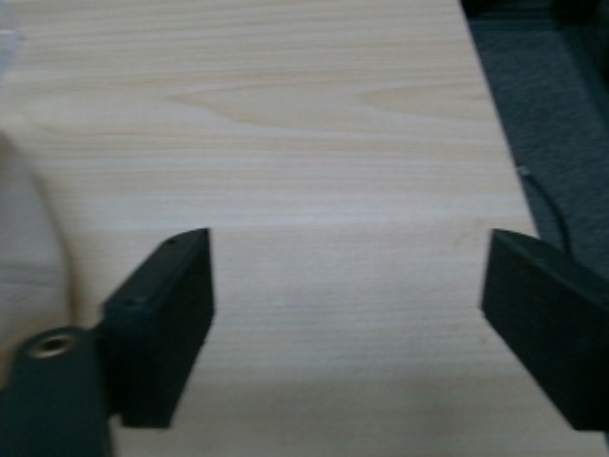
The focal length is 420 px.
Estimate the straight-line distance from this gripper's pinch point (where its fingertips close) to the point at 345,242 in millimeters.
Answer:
38

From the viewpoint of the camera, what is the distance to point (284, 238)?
15.2 centimetres

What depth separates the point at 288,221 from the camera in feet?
0.510

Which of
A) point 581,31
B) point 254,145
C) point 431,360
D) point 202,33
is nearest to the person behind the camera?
point 431,360

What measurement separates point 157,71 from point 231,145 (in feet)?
0.204

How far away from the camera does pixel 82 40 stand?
0.213 m

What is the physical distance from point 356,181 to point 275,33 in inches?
3.92

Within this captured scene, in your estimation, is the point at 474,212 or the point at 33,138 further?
the point at 33,138

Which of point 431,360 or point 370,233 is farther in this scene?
point 370,233

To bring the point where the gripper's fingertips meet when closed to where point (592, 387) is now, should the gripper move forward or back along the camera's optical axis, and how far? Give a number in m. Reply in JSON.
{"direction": "back", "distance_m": 0.045}

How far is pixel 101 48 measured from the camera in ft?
0.685

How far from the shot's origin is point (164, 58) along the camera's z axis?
20.3 centimetres

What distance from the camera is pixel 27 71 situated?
0.666 feet

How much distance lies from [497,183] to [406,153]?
0.037m

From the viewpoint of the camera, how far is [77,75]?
20.0 cm

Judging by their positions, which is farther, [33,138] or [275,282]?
[33,138]

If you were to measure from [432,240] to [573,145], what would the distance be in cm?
99.7

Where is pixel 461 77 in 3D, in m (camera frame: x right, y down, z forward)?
(0.072, -0.070, 0.189)

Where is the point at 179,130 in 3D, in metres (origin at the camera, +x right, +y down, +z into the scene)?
(-0.054, -0.042, 0.180)

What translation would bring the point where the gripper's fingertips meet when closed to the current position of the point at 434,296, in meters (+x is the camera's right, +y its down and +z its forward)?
(0.033, 0.016, 0.027)

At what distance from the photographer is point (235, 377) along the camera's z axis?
12.9 centimetres

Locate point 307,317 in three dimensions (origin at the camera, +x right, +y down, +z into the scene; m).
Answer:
(0.001, 0.029, 0.137)

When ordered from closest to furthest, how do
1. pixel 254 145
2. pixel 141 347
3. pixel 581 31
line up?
pixel 141 347
pixel 254 145
pixel 581 31

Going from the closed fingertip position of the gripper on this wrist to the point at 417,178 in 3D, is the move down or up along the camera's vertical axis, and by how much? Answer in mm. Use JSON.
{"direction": "up", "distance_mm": 26}

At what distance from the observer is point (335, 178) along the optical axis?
0.164 m

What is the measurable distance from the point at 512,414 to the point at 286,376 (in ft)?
0.223

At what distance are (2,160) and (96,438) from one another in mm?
146
